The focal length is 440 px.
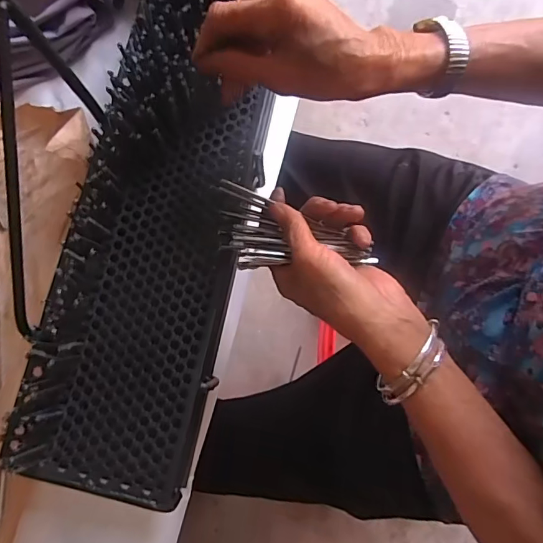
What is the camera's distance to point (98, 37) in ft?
1.625

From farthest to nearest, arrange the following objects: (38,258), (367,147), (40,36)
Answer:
(367,147) → (38,258) → (40,36)

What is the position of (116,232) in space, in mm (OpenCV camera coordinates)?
(-136, -35, 379)

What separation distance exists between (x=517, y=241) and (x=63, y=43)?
50.3 cm

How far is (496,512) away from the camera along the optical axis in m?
0.302

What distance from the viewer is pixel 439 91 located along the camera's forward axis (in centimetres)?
34.1

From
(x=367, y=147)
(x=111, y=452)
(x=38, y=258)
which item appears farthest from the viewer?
(x=367, y=147)

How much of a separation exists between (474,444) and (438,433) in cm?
2.3

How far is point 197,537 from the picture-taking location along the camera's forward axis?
0.953 m

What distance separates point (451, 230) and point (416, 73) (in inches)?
8.93

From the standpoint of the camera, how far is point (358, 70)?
0.297 m

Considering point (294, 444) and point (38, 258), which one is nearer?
point (38, 258)

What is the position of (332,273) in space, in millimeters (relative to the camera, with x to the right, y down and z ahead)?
(42, 0, 313)

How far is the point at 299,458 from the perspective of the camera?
504 mm

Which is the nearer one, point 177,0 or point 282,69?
point 282,69

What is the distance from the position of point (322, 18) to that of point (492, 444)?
11.73 inches

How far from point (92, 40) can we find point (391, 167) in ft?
1.267

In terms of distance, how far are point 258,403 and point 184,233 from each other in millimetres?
238

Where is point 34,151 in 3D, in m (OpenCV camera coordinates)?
(-0.253, -0.129, 0.457)

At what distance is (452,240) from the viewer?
48.4 centimetres

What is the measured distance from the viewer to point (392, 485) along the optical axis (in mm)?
478

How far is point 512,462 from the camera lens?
1.004 feet

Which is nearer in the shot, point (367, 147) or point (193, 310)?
point (193, 310)
